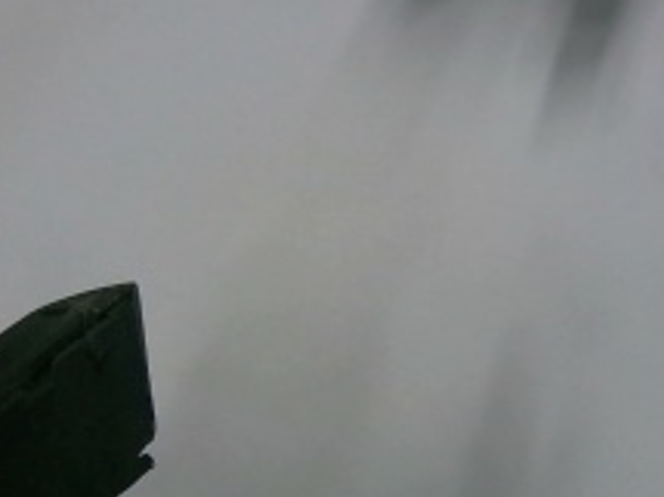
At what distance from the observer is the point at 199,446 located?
9.22 inches

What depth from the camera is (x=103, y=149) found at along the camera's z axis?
0.314 meters

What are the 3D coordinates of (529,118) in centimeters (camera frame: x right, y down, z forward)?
(8.9, -5.8, 29.6)

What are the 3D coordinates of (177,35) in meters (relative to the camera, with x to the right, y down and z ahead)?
(-0.074, -0.105, 0.349)

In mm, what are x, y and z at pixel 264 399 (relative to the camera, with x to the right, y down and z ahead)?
(-23, 54, 240)

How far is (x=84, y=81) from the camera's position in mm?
338

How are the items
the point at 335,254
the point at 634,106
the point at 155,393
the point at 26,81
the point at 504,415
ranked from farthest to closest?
the point at 26,81 > the point at 634,106 > the point at 335,254 > the point at 155,393 > the point at 504,415

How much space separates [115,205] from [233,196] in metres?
0.049

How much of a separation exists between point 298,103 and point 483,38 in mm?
96

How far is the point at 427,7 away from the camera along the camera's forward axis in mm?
340

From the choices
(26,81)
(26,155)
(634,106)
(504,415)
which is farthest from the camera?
(26,81)

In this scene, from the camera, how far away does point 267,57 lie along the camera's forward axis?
33.3cm

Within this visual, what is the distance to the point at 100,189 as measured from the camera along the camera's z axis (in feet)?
0.989

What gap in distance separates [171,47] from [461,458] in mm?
241

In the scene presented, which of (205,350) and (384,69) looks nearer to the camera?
(205,350)

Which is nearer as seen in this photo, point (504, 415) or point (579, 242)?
point (504, 415)

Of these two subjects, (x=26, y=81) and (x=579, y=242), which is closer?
(x=579, y=242)

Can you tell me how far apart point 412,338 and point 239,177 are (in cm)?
10.6

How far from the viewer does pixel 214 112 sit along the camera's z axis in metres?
0.317

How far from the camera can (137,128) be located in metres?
0.318

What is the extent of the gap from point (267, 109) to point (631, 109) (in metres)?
0.165

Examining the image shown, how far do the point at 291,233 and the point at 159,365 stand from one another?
0.072 meters

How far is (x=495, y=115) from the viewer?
0.298 m
